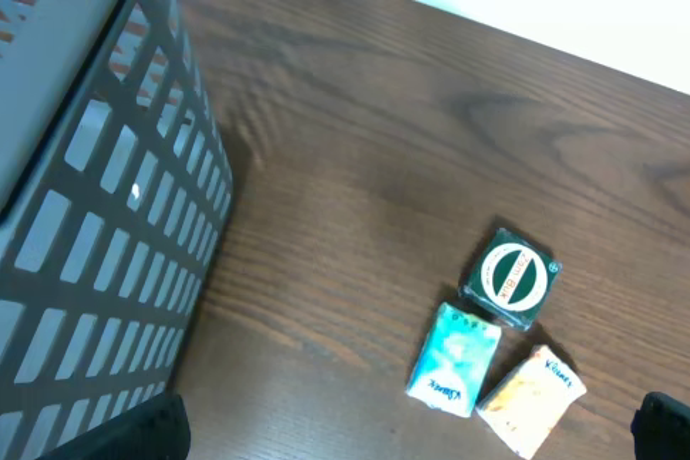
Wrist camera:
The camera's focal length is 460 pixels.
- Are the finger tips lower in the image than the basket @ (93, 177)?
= yes
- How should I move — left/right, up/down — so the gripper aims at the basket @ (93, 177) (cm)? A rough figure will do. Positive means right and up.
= (-11, +3)
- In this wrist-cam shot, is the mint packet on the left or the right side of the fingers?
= right
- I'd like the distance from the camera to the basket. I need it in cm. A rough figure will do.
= 17
